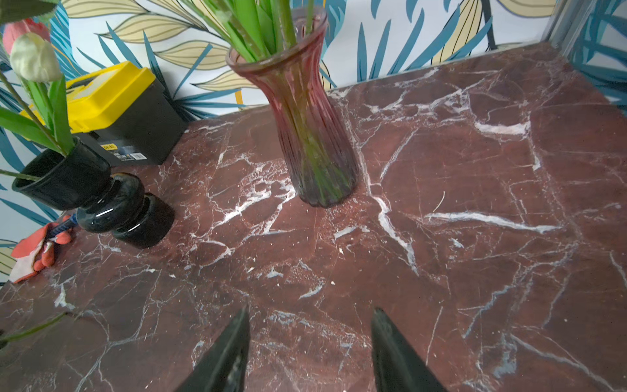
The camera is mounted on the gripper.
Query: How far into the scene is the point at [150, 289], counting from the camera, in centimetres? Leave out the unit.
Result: 36.0
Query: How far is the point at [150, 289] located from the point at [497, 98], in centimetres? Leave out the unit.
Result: 63.8
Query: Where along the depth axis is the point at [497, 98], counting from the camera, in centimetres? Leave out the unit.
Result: 35.9
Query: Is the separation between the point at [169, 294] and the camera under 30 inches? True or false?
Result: True
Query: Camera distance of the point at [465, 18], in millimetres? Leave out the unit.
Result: 421
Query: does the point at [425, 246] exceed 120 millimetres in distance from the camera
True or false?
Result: True
